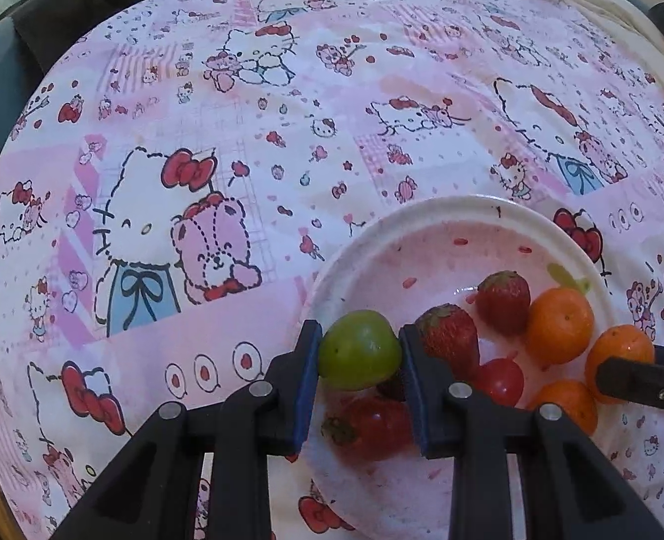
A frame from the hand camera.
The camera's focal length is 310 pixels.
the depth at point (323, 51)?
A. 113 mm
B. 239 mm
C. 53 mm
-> B.
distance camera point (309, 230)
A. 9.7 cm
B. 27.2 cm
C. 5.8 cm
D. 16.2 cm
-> D.
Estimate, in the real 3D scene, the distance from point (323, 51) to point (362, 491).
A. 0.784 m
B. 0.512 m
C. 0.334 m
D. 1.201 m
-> C.
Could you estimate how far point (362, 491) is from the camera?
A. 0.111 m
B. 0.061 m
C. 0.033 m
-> A.
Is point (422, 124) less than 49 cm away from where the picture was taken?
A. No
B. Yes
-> B.
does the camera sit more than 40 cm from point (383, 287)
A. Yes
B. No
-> B.
